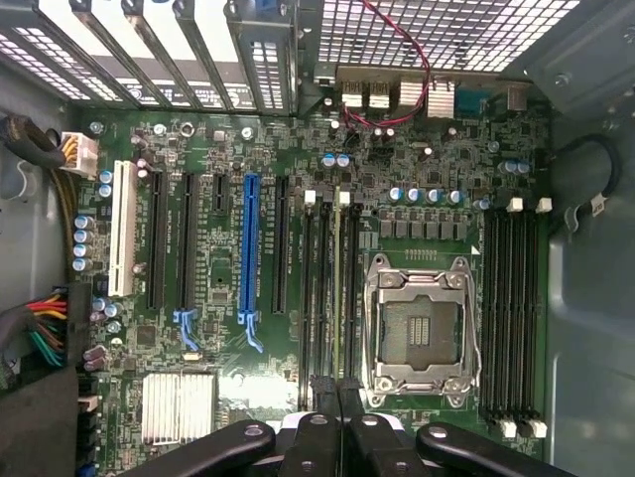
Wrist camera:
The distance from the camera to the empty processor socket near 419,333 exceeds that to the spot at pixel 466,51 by 5 centimetres.
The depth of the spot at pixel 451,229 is 27 centimetres.
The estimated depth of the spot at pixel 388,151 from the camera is 26 centimetres.
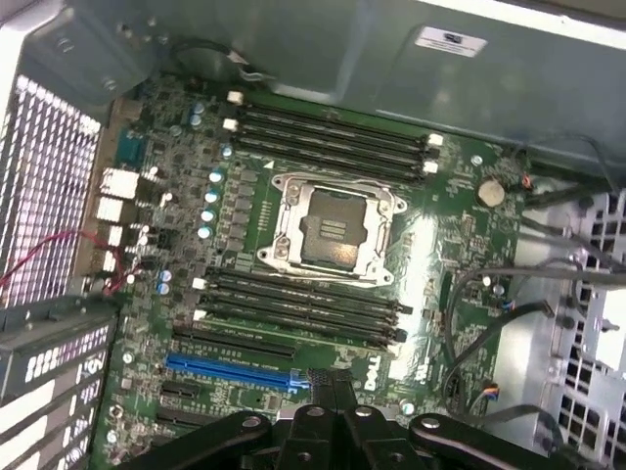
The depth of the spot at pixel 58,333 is 21 centimetres.
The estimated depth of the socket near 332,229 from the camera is 29 centimetres.
